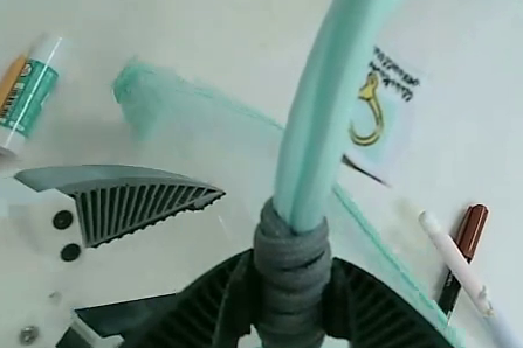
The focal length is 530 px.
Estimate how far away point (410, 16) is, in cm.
41.0
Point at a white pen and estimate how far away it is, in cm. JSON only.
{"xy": [508, 342], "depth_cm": 36.3}
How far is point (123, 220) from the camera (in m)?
0.193
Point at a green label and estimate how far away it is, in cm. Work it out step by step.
Position in the image: (38, 79)
Edge pixels: (12, 128), (44, 63)
Span in pixels = √((44 − 12)² + (128 − 63)²) = 72 px
True span ≈ 4.3 cm
Distance = focal length × true span / span in pixels = 530 × 4.3 / 72 = 31.7 cm
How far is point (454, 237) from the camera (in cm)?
37.7
